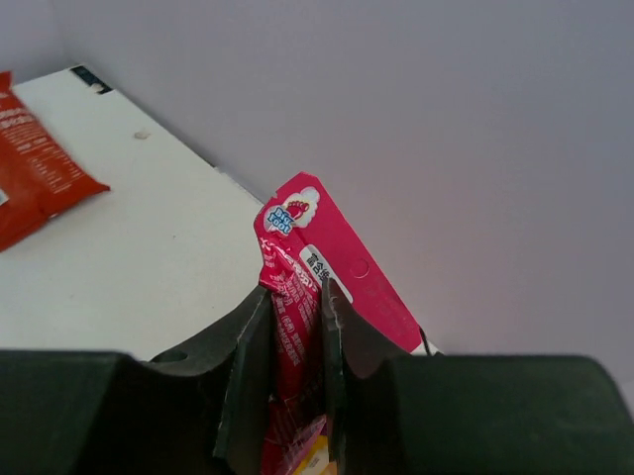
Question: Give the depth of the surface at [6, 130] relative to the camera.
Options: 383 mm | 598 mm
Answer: 598 mm

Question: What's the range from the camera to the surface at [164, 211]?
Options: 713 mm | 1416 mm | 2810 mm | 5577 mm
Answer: 713 mm

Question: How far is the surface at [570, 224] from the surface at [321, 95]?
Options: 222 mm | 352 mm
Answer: 352 mm

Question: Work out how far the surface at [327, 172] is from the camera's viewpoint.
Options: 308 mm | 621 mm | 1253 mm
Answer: 621 mm

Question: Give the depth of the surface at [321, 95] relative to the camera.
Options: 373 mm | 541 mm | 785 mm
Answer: 541 mm

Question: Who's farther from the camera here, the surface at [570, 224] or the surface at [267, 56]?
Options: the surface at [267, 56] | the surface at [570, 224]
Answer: the surface at [267, 56]

